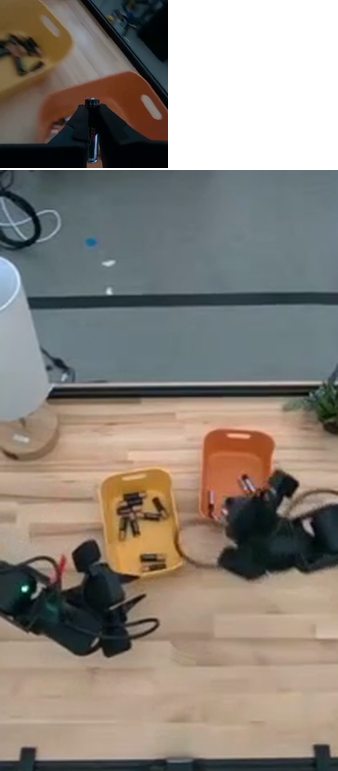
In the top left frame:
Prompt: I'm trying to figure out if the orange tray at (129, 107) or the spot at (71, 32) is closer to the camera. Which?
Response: The orange tray at (129, 107).

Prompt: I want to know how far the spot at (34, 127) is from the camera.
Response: 224 mm.

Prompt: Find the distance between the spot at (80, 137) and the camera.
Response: 61 mm.

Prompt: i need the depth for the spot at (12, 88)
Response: 204 mm.

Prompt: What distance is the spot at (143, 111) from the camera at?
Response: 279 mm.

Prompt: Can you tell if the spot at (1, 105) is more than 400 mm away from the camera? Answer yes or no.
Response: No.

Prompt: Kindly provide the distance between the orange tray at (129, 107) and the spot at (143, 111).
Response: 26 mm.

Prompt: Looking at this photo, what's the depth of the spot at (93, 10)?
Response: 468 mm.

